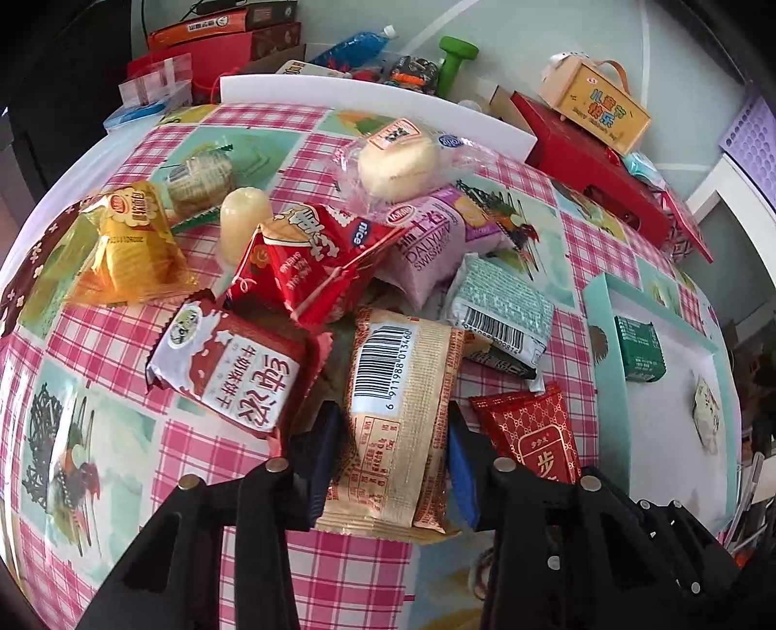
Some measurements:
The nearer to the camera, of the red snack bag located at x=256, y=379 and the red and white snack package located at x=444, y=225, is the red snack bag.
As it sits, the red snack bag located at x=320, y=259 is 4.8 centimetres tall.
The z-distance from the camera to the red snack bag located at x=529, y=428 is 13.5 centimetres.
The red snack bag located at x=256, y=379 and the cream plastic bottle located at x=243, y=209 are 8.8 centimetres apart.
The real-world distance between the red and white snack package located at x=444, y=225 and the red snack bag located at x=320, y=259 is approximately 7.1 centimetres.
